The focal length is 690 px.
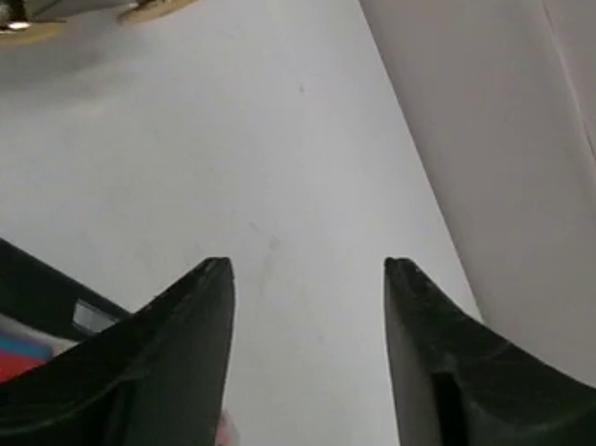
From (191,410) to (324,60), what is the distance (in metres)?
0.405

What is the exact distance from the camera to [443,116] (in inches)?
23.68

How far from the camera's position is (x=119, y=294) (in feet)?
0.855

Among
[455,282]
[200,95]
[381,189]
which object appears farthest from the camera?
[455,282]

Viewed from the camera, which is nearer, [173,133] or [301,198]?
[173,133]

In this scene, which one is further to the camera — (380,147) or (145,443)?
(380,147)

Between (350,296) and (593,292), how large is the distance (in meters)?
0.296

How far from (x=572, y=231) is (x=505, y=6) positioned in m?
0.204

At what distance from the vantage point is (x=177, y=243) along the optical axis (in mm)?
297

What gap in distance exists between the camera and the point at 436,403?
73 mm

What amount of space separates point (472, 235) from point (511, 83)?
14.4 centimetres

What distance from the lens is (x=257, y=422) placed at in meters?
0.311

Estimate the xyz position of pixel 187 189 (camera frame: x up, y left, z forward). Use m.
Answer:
(0.015, 0.049, 0.312)

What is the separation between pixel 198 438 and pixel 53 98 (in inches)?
7.10

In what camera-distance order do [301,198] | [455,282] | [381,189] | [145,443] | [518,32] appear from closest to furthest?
[145,443]
[301,198]
[381,189]
[518,32]
[455,282]

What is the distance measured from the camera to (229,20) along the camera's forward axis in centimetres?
38.3

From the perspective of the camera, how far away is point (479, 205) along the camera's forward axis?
0.616m

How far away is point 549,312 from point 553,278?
0.033 m

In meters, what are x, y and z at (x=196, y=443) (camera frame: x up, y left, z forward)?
(-0.036, 0.016, 0.113)

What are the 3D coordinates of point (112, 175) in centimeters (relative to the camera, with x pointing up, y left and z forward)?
(1.9, 7.3, 27.4)

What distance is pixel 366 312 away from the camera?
0.433 m

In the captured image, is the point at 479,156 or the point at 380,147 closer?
the point at 380,147

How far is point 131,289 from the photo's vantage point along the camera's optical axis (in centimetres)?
26.6
